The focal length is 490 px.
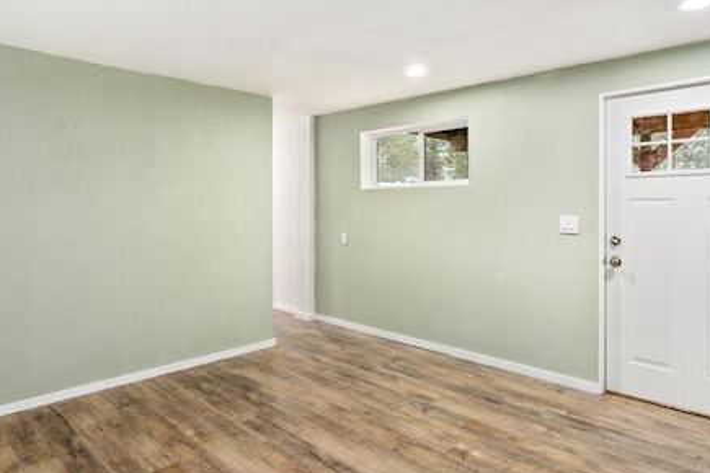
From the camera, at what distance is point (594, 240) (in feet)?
12.3

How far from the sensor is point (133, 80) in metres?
3.47

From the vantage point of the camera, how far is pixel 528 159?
401 cm

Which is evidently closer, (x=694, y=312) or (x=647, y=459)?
(x=647, y=459)

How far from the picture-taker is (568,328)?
3.89m

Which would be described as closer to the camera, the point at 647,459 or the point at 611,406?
the point at 647,459

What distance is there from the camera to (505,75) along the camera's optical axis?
3.96 m

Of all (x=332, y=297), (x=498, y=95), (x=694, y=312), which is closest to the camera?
(x=694, y=312)

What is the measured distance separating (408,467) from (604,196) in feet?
7.69

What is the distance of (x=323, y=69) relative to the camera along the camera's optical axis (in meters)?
3.61

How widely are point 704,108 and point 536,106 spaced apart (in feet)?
3.36

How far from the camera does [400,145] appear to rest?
5.00 meters

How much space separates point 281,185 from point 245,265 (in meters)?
1.78

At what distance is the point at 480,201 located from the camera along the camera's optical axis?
4.30 metres

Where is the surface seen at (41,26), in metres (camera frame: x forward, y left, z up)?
(2.54, 1.80, 1.21)

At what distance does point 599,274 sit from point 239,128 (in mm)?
3078

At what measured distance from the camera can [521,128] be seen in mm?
4020

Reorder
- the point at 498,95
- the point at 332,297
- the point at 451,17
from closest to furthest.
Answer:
the point at 451,17 < the point at 498,95 < the point at 332,297

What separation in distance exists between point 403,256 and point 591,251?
164cm

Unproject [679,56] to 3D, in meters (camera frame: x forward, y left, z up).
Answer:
(3.34, -2.07, 1.17)

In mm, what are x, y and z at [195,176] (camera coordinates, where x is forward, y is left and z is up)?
(3936, 1349, 502)

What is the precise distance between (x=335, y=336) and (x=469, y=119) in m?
2.45
